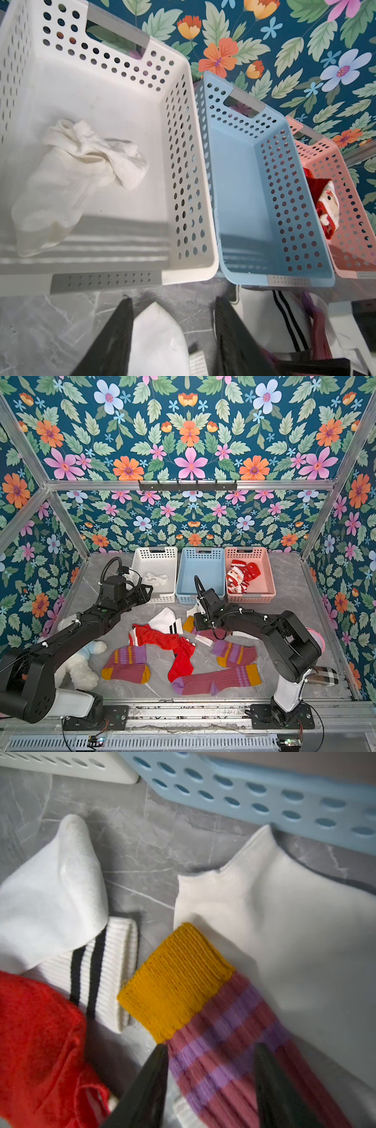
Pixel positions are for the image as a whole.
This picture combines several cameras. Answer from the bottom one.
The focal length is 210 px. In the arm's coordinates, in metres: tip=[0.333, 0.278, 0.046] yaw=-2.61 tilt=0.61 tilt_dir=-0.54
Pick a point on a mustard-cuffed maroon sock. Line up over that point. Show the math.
Mustard-cuffed maroon sock: at (197, 999)
Going straight down, the gripper lands at: (213, 1043)
Offset right in the image ≈ -0.009 m
Offset up in the image ≈ 0.019 m
Image right, in the arm's axes = (cos(yaw), sin(yaw)) = (cos(-2.61), sin(-2.61)) = (-0.862, -0.507)
Image up, in the arm's axes = (-sin(yaw), cos(yaw)) = (0.507, -0.862)
Move = offset right × image right + offset up × image up = -0.009 × (-0.862, -0.507) + 0.019 × (0.507, -0.862) = (0.017, -0.012) m
New position = tip + move = (0.333, 0.278) + (0.017, -0.012) = (0.350, 0.266) m
Length of the move = √(0.017² + (-0.012)²) = 0.021 m
Lined up already (within 0.02 m)? 0.021 ≥ 0.02, so no
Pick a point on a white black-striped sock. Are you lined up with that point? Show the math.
White black-striped sock: at (333, 954)
Going straight down, the gripper lands at: (213, 1043)
Offset right in the image ≈ 0.059 m
Offset up in the image ≈ 0.043 m
Image right, in the arm's axes = (cos(yaw), sin(yaw)) = (cos(-2.61), sin(-2.61)) = (-0.862, -0.507)
Image up, in the arm's axes = (-sin(yaw), cos(yaw)) = (0.507, -0.862)
Move = offset right × image right + offset up × image up = 0.059 × (-0.862, -0.507) + 0.043 × (0.507, -0.862) = (-0.029, -0.067) m
New position = tip + move = (0.333, 0.278) + (-0.029, -0.067) = (0.304, 0.211) m
Length of the move = √((-0.029)² + (-0.067)²) = 0.073 m
Lined up (within 0.02 m)? 0.073 ≥ 0.02, so no
